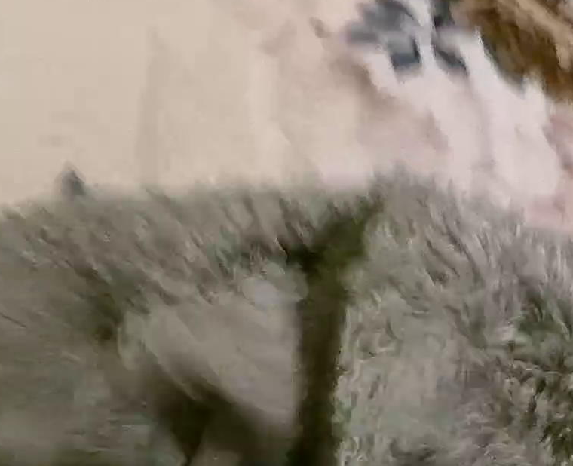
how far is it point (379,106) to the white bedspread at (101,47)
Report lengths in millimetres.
136

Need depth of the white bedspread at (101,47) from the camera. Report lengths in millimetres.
200

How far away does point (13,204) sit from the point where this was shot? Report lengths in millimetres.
169

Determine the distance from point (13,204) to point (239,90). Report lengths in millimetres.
107

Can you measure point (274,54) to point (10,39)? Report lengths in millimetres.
140

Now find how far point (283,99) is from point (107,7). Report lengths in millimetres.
112

